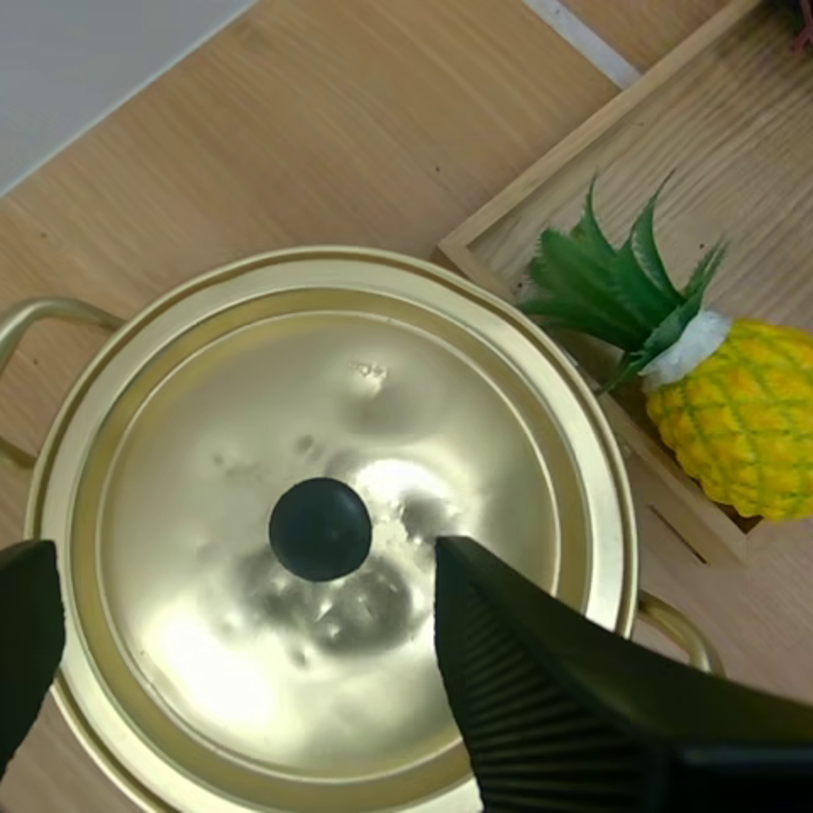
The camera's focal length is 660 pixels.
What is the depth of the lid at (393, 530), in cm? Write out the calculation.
True size ≈ 17.0 cm
Edge pixels: (27, 530), (632, 530)
Size in the image = 632 − 27 = 605 px
Depth = focal length × true size ÷ size in the image = 660 × 17.0 ÷ 605 = 18.5 cm
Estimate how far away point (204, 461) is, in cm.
19.3
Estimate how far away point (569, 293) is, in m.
0.226
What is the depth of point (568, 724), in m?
0.066
